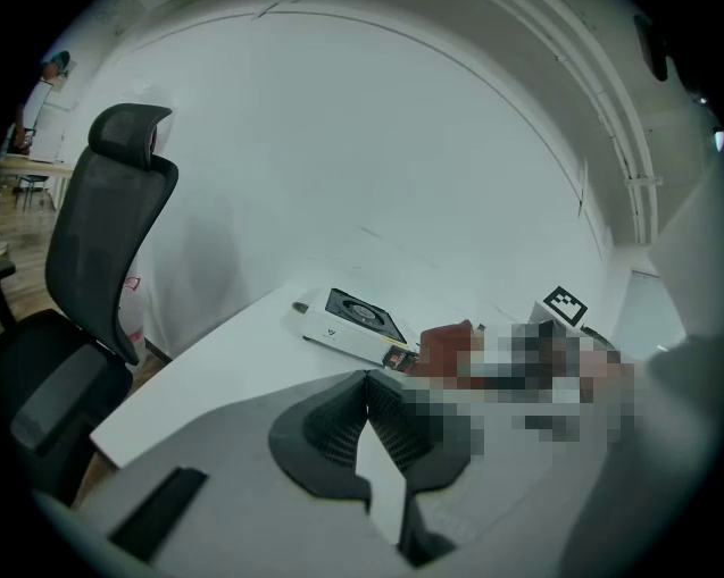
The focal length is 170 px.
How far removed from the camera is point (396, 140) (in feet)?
1.64

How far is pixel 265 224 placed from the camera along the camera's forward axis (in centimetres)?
53.8

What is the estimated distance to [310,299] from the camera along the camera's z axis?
1.943ft

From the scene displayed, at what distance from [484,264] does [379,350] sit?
61.3 centimetres

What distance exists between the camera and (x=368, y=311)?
0.51 metres

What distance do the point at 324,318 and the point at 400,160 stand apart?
58.9 centimetres

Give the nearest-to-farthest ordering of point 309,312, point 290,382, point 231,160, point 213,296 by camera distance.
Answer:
1. point 290,382
2. point 309,312
3. point 231,160
4. point 213,296

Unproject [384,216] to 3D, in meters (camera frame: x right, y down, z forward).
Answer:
(0.079, -0.254, 0.568)

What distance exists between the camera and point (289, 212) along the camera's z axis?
53.7cm

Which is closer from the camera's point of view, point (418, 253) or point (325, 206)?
point (325, 206)

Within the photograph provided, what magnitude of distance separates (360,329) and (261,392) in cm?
22.2

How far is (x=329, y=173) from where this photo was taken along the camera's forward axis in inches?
20.26

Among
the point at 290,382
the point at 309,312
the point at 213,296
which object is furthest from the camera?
the point at 213,296

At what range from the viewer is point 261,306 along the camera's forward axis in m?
0.41

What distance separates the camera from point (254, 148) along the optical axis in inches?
18.08

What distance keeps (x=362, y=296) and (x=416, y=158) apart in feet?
1.82

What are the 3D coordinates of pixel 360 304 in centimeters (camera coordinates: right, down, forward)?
(-0.4, 5.1, 55.0)

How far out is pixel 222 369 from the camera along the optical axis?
0.650 feet

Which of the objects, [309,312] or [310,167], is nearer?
[309,312]

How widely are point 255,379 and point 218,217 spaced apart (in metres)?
0.63

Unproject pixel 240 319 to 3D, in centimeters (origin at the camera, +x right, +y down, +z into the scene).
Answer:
(-26.0, 6.6, 32.1)

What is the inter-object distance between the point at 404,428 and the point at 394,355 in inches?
12.67
